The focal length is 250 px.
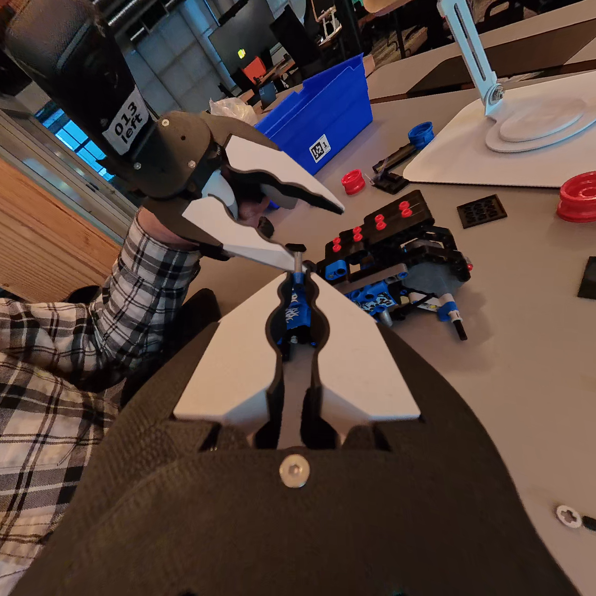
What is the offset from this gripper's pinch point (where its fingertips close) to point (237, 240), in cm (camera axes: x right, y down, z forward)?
(-4.4, -2.7, 2.7)

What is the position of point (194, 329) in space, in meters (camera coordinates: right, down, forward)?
(-0.140, 0.043, 0.338)

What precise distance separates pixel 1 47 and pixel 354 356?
21.262 ft

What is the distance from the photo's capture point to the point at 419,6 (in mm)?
1728

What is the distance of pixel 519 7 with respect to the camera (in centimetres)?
155.6

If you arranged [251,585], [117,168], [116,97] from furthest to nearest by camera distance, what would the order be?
[117,168] > [116,97] > [251,585]

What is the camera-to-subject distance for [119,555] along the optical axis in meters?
0.039

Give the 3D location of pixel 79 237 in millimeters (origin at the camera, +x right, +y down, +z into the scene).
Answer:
(-523, -146, 597)

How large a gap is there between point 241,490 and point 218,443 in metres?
0.015

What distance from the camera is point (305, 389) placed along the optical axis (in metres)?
0.221

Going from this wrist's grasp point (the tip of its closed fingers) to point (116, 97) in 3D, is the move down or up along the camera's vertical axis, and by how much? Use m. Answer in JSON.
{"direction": "up", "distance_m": 0.105}

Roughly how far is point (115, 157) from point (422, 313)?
0.859ft

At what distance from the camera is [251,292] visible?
36.0 cm

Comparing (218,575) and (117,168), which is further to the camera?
(117,168)

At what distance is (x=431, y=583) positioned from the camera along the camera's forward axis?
3.7 centimetres

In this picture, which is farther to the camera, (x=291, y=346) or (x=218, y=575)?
(x=291, y=346)

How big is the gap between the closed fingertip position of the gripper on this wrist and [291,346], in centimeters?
12.5

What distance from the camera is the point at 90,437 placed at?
24.8 cm

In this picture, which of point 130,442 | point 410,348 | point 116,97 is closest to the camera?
point 130,442

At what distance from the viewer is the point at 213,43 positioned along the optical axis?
4988 mm

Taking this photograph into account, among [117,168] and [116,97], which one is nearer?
[116,97]

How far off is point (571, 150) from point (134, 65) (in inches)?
289.88

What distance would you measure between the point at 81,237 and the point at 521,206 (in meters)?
0.817

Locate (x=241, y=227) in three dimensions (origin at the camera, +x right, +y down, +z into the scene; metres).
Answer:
(-0.041, -0.051, 0.181)

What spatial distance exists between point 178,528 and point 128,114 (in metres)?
0.222

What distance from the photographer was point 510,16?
1572 millimetres

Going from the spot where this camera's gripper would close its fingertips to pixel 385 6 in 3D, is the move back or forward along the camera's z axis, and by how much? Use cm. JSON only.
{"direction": "forward", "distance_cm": 9.2}
